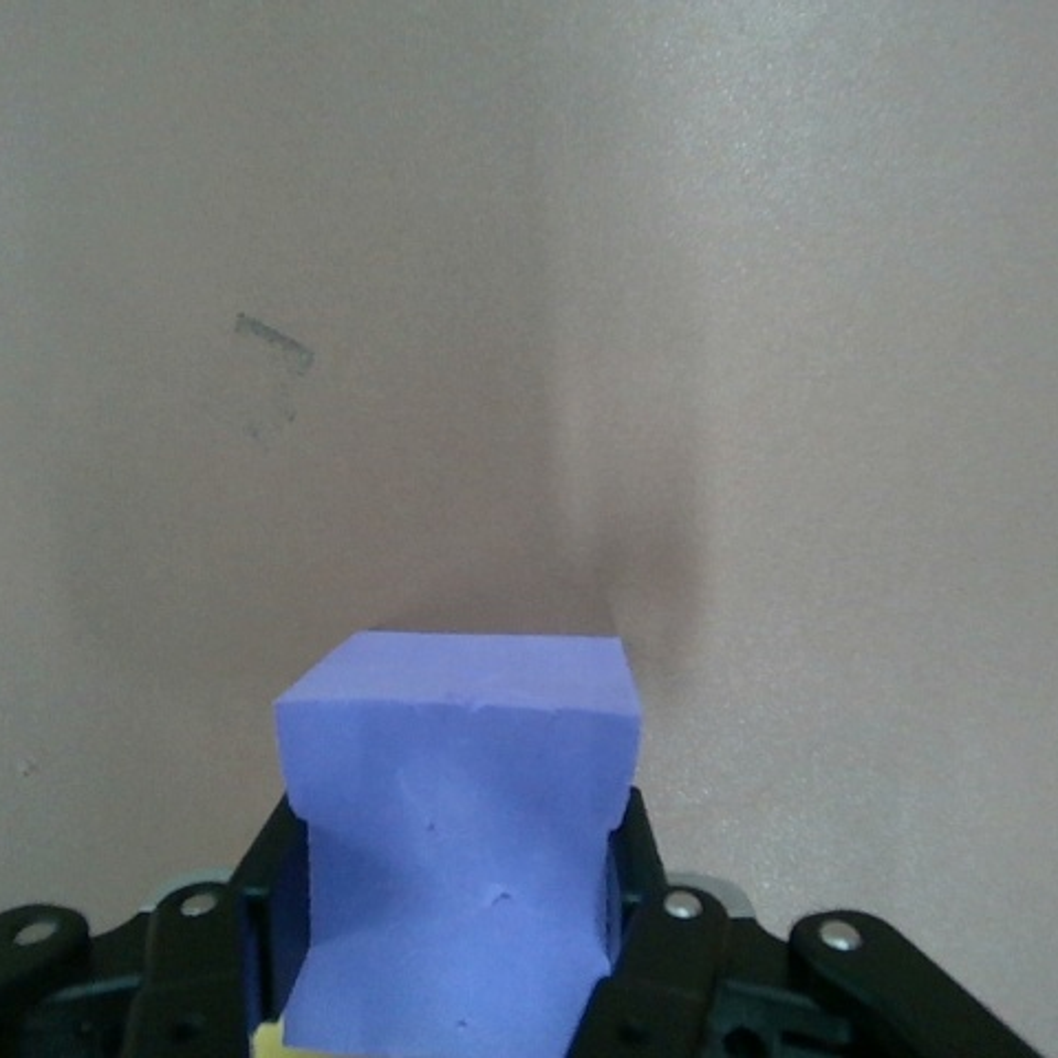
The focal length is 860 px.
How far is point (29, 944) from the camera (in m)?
0.104
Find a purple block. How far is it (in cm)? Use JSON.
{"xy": [457, 765], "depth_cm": 13.5}
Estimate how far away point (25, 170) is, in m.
0.194
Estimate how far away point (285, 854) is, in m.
0.133
